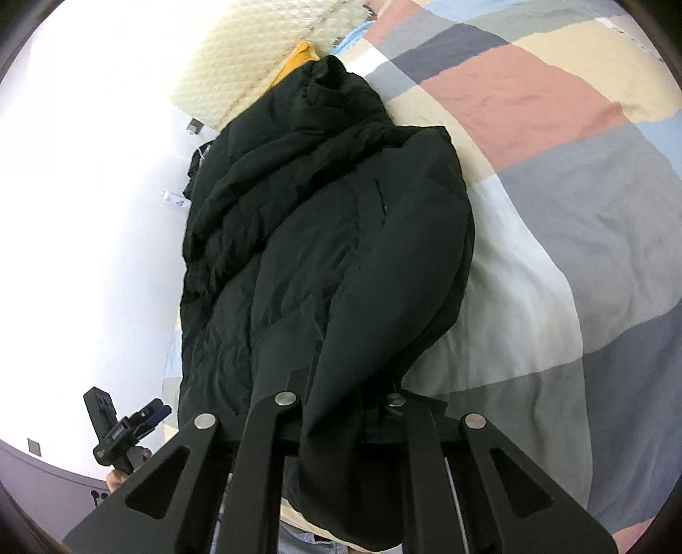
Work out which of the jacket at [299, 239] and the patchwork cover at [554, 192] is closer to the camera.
the patchwork cover
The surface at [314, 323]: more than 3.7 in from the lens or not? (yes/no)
yes
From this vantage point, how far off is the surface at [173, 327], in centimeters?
roughly 122.7 cm
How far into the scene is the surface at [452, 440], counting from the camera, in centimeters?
roughly 6.4 cm
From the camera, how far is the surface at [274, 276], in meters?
roughly 0.298 m
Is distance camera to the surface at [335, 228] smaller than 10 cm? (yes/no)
no
